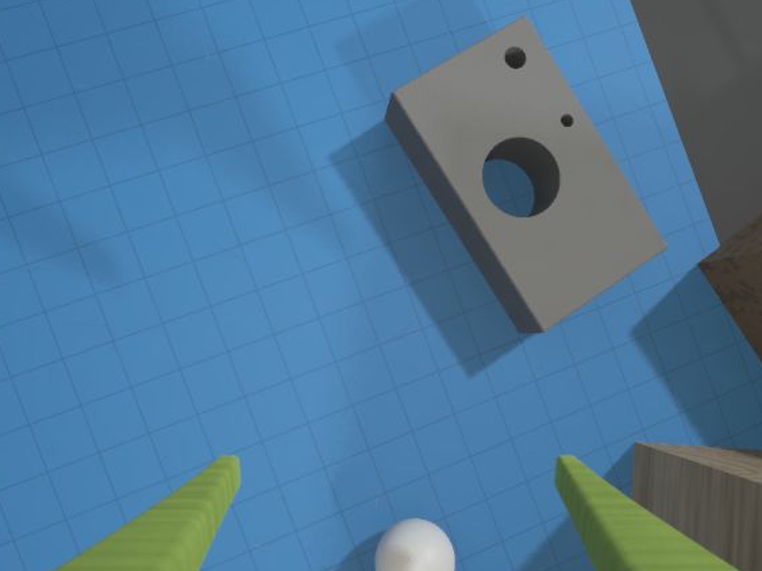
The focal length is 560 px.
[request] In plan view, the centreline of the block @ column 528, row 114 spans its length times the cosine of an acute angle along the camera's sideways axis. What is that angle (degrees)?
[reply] 57
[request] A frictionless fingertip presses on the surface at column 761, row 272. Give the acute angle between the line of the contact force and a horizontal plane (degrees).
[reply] 0
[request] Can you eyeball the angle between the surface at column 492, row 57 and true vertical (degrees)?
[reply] 90
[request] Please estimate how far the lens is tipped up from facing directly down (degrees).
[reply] 8
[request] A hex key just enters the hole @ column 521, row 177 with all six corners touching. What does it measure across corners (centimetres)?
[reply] 3
